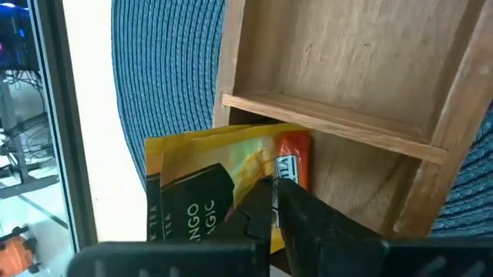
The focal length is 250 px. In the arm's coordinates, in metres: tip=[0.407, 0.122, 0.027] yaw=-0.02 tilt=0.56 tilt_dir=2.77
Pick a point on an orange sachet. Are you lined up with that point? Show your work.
Orange sachet: at (219, 185)
Where the gripper would land: (292, 169)
Error right in the picture ≈ -0.009 m
Error up in the picture ≈ 0.006 m (measured parallel to the ground, though from here the point appears below the landing spot)
Picture right, in the arm's axes = (cos(yaw), sin(yaw)) = (cos(-0.02), sin(-0.02)) = (1.000, -0.020)
Picture up, in the arm's axes = (-sin(yaw), cos(yaw)) = (0.020, 1.000)
Move = error right * picture right + error up * picture up = -0.009 * (1.000, -0.020) + 0.006 * (0.020, 1.000) = (-0.009, 0.006) m
Target = tip + move = (0.407, 0.122) + (-0.009, 0.006) = (0.398, 0.128) m
Distance to move = sqrt((-0.009)^2 + 0.006^2) = 0.011 m
Lined up (within 0.02 m)? 0.011 < 0.02, so yes
